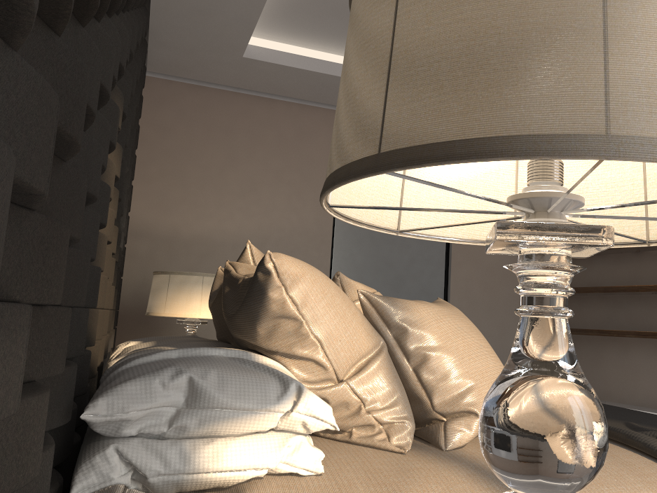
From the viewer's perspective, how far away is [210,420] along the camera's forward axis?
1171 mm

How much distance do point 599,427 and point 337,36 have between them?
3678 mm

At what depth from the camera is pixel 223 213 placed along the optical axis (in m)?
4.42

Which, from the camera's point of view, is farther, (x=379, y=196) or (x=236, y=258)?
(x=236, y=258)

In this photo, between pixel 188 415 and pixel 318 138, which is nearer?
pixel 188 415

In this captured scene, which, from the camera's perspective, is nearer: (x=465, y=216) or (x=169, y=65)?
(x=465, y=216)

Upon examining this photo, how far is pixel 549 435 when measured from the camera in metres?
0.53

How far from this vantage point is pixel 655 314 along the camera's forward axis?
14.2 feet

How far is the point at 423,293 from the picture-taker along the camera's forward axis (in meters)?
4.83

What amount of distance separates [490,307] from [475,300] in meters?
0.15

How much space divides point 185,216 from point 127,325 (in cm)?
81

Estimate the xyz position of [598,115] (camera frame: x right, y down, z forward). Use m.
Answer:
(0.18, -0.09, 0.40)

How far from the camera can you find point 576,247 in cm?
58

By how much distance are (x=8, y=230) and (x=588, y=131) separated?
0.55 meters

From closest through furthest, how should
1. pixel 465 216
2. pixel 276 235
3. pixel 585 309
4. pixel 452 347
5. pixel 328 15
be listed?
pixel 465 216
pixel 452 347
pixel 328 15
pixel 276 235
pixel 585 309

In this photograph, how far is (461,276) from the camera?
16.0 ft

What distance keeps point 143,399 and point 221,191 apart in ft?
11.1

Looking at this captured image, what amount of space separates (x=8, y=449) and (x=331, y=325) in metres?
0.83

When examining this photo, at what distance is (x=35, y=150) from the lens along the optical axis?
568mm

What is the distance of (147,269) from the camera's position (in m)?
4.26

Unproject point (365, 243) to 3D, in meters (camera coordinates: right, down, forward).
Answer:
(0.28, -0.02, 4.74)

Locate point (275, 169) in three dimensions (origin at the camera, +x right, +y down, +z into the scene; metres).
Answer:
(-0.38, -0.56, 4.55)

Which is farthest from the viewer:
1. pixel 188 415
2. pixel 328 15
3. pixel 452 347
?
pixel 328 15
